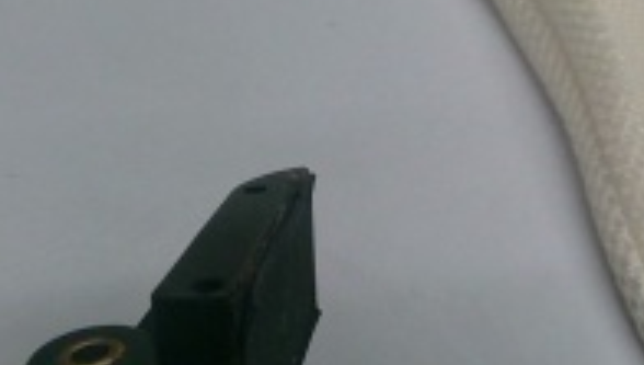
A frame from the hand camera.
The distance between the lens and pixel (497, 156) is 0.186 meters.
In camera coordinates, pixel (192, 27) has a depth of 0.194 meters.
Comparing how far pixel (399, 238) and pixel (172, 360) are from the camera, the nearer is pixel (172, 360).
